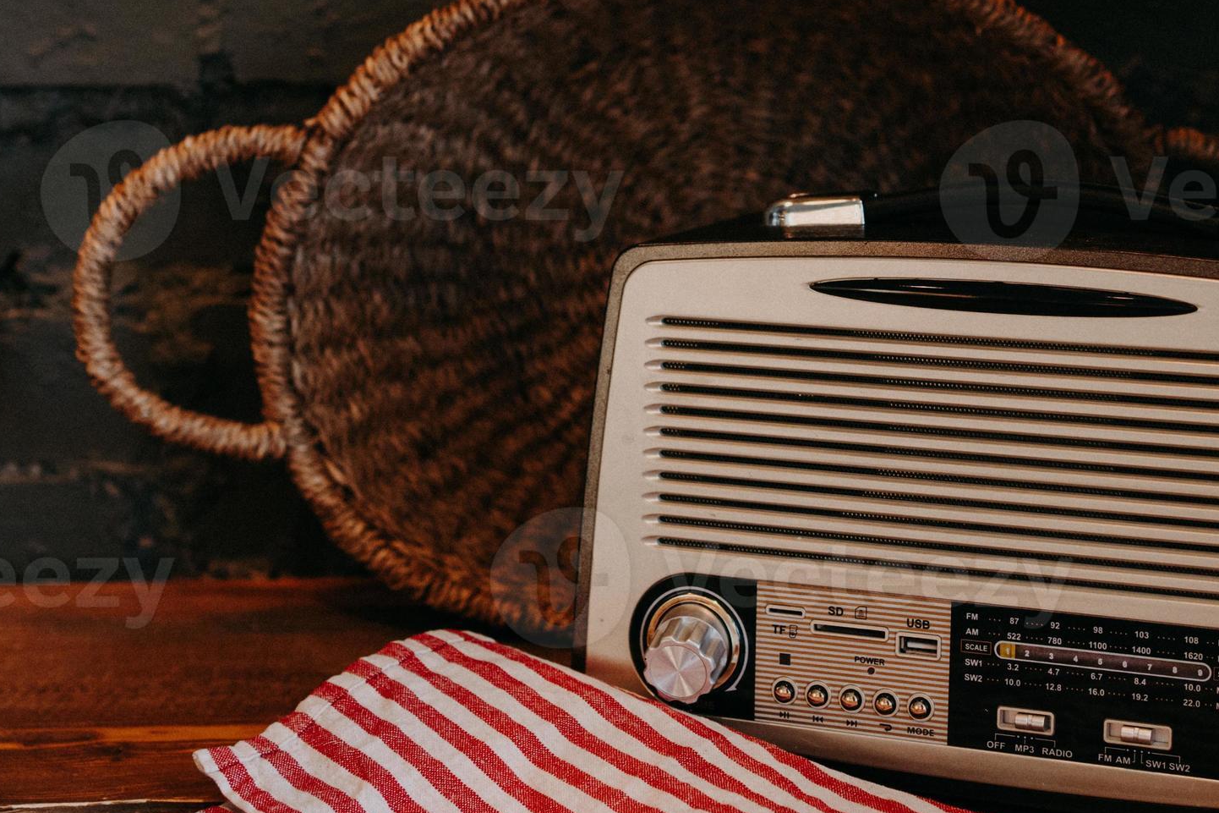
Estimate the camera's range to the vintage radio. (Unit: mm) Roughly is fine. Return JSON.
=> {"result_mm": 513}
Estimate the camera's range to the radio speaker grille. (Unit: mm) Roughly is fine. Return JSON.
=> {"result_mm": 515}
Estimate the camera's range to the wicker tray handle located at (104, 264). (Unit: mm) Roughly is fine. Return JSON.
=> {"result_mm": 652}
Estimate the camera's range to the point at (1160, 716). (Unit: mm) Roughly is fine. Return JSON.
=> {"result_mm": 507}
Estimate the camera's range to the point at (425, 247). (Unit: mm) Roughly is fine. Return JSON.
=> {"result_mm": 698}
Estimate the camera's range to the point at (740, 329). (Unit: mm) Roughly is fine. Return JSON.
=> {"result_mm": 539}
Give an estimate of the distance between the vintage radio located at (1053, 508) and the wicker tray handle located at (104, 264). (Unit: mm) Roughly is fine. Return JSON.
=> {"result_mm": 334}
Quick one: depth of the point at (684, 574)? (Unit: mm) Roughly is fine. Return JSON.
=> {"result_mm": 543}
